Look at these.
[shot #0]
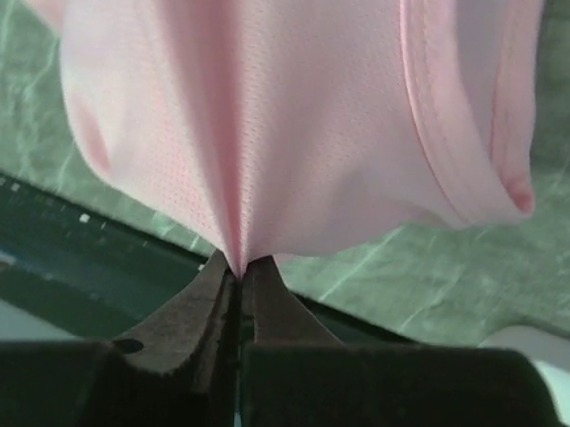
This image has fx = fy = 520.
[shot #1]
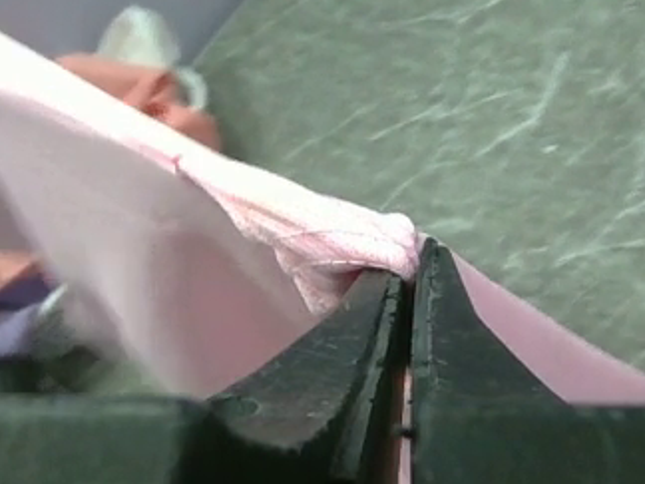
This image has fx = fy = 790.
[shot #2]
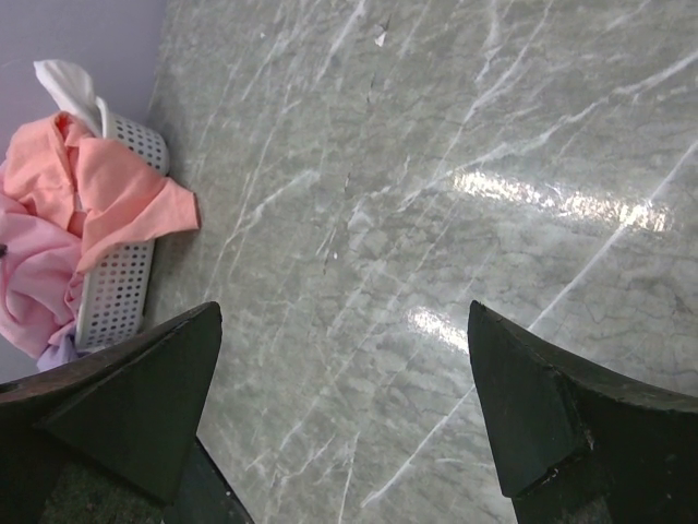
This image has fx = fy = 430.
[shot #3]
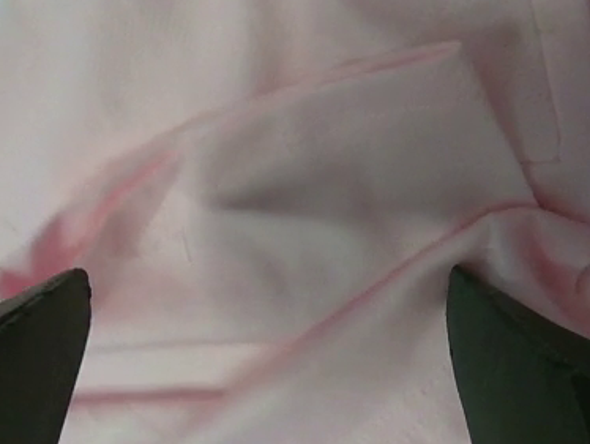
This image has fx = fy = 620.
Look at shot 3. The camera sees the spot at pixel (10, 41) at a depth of 18.1 cm.
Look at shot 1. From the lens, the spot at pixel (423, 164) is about 78.4 cm away.
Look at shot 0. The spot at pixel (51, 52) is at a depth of 24.3 cm.
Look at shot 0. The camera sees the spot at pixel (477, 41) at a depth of 15.6 cm.
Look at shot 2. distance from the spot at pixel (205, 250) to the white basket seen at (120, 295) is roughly 17.4 cm
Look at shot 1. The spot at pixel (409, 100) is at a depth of 83.6 cm.
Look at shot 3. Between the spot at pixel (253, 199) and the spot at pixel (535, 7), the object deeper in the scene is the spot at pixel (253, 199).
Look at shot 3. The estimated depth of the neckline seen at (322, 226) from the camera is 14.9 cm.
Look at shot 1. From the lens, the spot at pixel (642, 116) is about 70.2 cm away.
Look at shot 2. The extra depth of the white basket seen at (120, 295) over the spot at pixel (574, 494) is 48.9 cm.
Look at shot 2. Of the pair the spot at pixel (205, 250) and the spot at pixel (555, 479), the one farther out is the spot at pixel (205, 250).
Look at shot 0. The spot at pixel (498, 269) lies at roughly 22.0 cm from the camera.
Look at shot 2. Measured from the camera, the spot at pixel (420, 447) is 25.7 cm away.
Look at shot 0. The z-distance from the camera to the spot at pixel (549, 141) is 18.4 cm.
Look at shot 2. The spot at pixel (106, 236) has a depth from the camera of 49.6 cm.
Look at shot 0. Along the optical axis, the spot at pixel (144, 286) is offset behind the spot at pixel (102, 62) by 16.9 cm.
